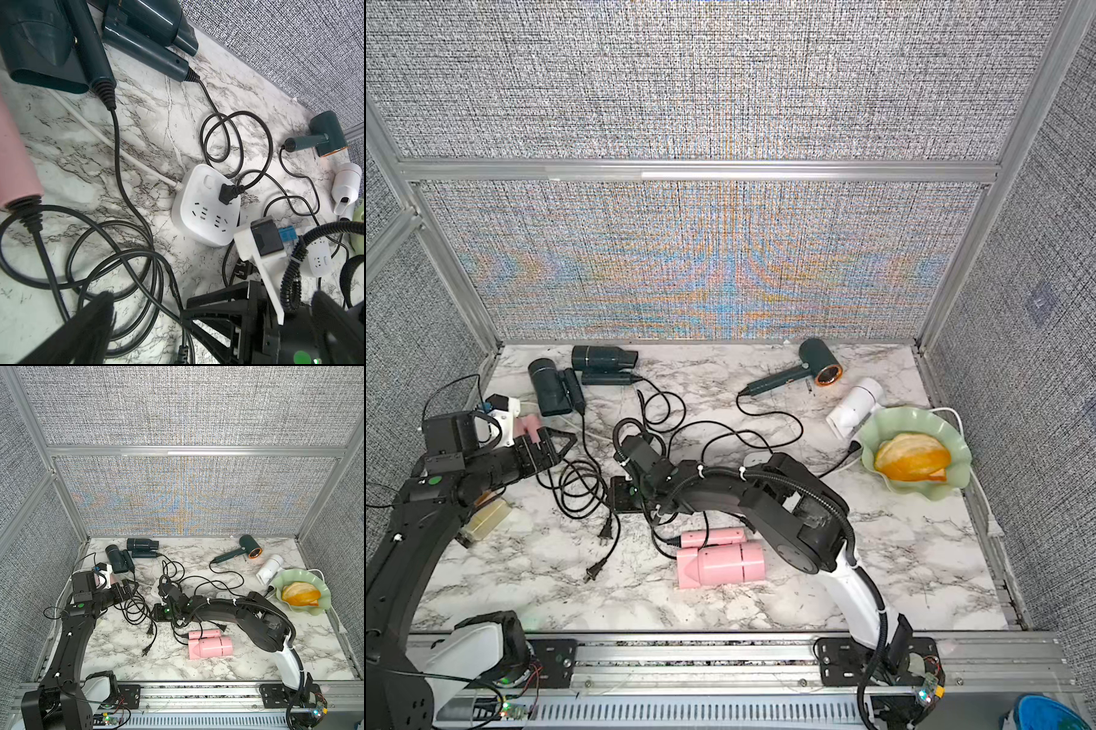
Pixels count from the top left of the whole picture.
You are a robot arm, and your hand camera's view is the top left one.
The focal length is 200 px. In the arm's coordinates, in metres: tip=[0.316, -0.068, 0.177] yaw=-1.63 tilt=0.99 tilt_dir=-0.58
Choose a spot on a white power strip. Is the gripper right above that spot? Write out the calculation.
White power strip: pixel (207, 204)
Where the gripper would land: (115, 280)
Gap right in the picture ≈ 0.099 m
Gap up in the picture ≈ 0.087 m
Picture right, in the arm's axes = (cos(yaw), sin(yaw)) = (cos(-1.63), sin(-1.63)) = (-0.059, -0.998)
Picture up, in the arm's axes = (-sin(yaw), cos(yaw)) = (0.998, -0.059)
Move = gap right · picture right + gap up · picture up = 0.099 · (-0.059, -0.998) + 0.087 · (0.998, -0.059) = (0.081, -0.104) m
Goal = tip + move = (0.316, -0.068) + (0.081, -0.104) = (0.397, -0.172) m
Length of the move = √(0.081² + (-0.104)²) = 0.132 m
Lined up (within 0.02 m)? 0.132 ≥ 0.02, so no
